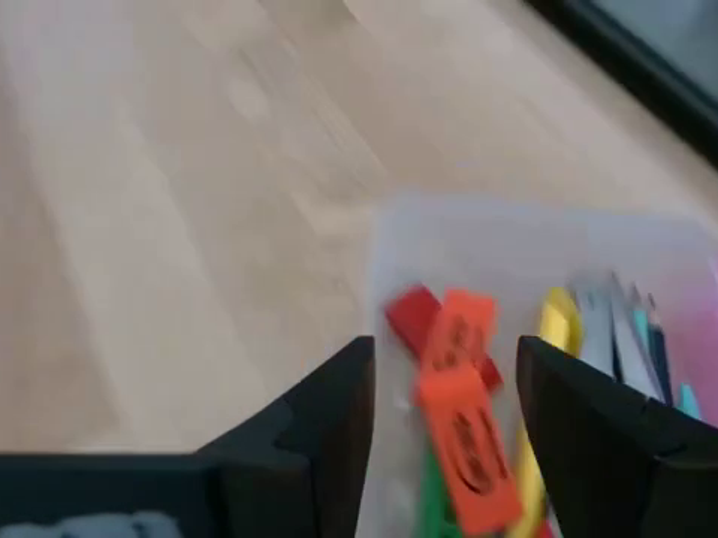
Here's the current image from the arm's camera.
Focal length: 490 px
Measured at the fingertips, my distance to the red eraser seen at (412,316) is 7.5 cm.
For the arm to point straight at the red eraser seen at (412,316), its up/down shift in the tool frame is 2.5 cm down.
